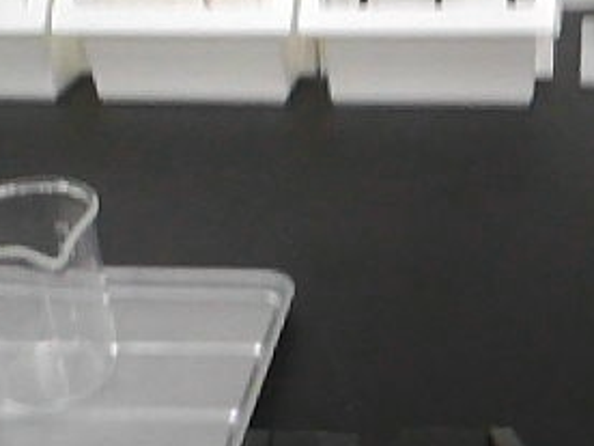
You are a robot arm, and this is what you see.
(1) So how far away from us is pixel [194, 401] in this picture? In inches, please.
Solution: About 16.3 in.
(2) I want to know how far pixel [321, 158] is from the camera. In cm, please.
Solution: About 62.4 cm.
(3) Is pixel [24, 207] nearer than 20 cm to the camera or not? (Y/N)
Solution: N.
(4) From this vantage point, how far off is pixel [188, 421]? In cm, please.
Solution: About 40.2 cm.
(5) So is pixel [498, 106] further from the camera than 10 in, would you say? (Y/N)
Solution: Y.
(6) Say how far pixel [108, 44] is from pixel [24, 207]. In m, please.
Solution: About 0.298 m.
